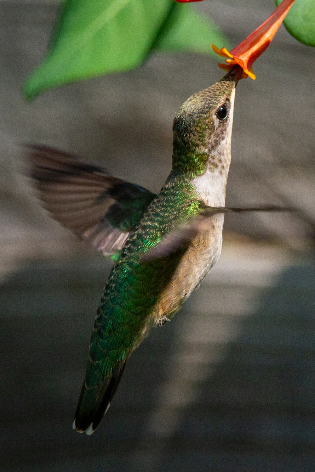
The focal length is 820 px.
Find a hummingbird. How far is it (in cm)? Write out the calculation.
Pixel: (145, 232)
Edges: (74, 427), (236, 65)
Size in pixels = sqrt((236 - 74)**2 + (427 - 65)**2) = 397 px
Actual size ~ 8.0 cm
Depth = focal length * actual size / size in pixels = 820 * 8.0 / 397 = 16.5 cm
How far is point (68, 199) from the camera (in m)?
0.165
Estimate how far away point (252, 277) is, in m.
0.215
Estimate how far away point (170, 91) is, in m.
0.217
